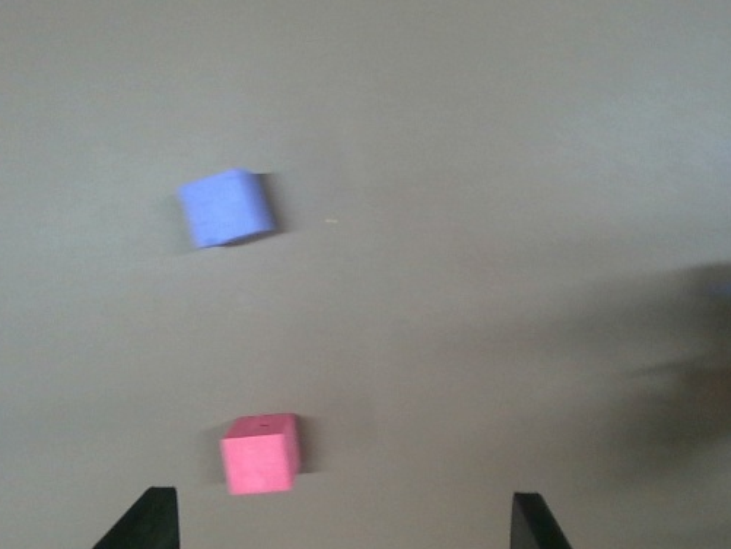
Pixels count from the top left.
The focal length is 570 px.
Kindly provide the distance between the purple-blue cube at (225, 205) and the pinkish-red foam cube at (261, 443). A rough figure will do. about 23 cm
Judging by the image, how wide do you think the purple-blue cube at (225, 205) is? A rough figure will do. about 7 cm
